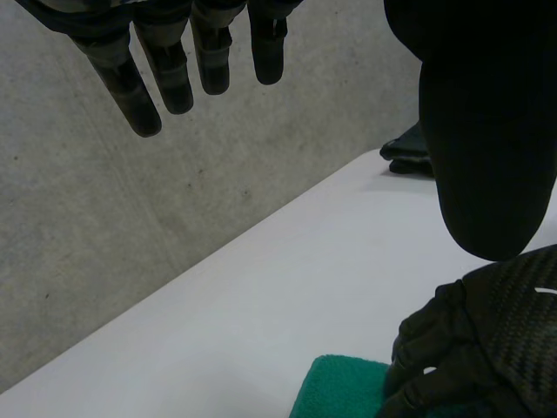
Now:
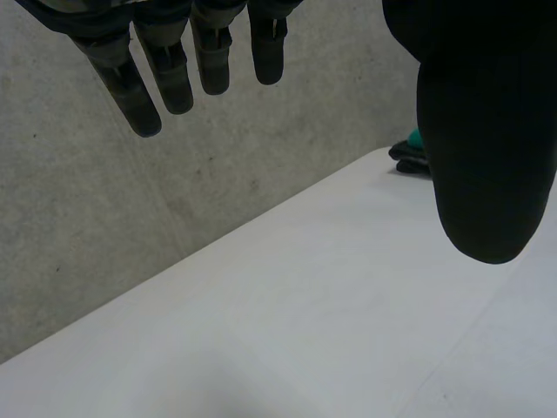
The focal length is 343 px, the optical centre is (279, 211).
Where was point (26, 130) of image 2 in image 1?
[6, 152]
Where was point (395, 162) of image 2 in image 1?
[388, 162]
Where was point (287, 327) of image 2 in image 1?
[293, 342]
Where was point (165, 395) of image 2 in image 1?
out of view
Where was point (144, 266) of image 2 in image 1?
[138, 286]
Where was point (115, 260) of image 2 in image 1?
[107, 282]
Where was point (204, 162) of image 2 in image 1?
[195, 175]
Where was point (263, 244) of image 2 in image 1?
[260, 255]
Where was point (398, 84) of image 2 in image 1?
[384, 86]
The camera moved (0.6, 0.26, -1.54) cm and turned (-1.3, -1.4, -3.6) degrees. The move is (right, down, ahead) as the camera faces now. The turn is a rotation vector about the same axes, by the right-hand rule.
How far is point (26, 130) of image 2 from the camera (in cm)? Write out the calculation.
Same point in image 1: (6, 152)
Lens distortion: small
With the camera's turn undone = (6, 152) rotated by (1.3, 1.4, 3.6) degrees = (23, 129)
Shift in x = 23 - 26 = -3 px, too small to triangulate
Estimated depth ~ 54.8 cm
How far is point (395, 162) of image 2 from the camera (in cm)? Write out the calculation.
Same point in image 1: (388, 162)
Lens distortion: small
With the camera's turn undone = (388, 162) rotated by (1.3, 1.4, 3.6) degrees = (401, 161)
Shift in x = 401 - 395 = 6 px, too small to triangulate
Estimated depth ~ 84.1 cm
